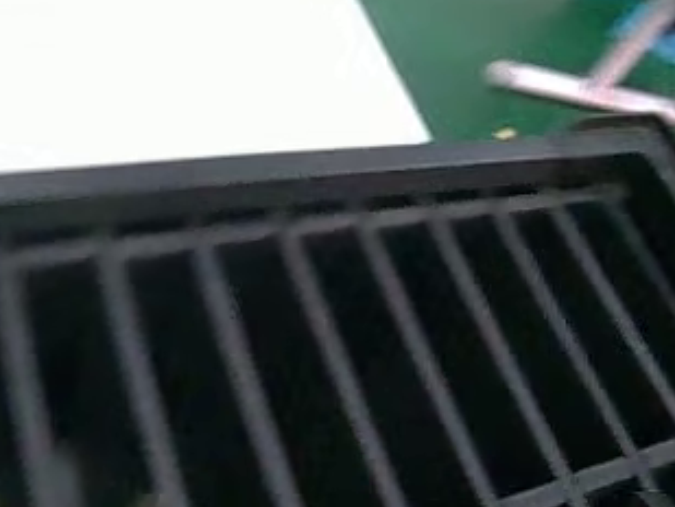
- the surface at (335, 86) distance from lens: 62.6 centimetres
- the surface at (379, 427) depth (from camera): 38.9 centimetres
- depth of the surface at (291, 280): 37.1 centimetres
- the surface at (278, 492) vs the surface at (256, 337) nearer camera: The surface at (278, 492)
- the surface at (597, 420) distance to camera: 38.8 centimetres
